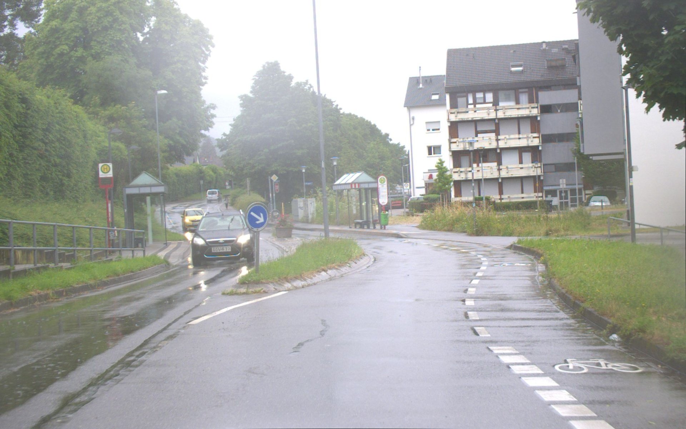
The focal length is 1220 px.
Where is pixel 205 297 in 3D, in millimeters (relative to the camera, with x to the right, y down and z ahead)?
(-2362, 1525, 21392)

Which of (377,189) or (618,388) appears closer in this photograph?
(618,388)

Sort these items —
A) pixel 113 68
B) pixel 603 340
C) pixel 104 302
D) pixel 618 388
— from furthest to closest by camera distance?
pixel 113 68 → pixel 104 302 → pixel 603 340 → pixel 618 388

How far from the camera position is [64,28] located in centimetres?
7377

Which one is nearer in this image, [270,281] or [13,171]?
[270,281]

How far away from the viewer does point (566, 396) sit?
996 cm

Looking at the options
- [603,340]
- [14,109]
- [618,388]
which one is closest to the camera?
[618,388]

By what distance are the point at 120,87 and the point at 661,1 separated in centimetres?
6063

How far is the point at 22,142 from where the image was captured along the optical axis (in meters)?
38.2

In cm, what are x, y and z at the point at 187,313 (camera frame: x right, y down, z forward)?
(-225, 151, 1796)

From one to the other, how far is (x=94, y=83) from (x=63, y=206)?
123 ft

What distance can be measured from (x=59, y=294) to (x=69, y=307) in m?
0.56

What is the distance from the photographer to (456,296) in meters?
20.0

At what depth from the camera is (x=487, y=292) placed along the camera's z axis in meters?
20.6

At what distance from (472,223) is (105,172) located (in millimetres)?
16947

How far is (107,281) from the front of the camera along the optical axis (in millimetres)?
26069

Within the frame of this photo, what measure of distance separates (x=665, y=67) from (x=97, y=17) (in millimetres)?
65586

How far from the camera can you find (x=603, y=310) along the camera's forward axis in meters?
15.2

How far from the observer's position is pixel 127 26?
74095 mm

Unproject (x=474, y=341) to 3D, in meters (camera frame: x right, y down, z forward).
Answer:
(1.52, 1.49, 13.91)

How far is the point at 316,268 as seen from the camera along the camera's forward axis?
2370cm

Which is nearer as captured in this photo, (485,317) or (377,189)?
(485,317)

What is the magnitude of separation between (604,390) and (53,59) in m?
68.1
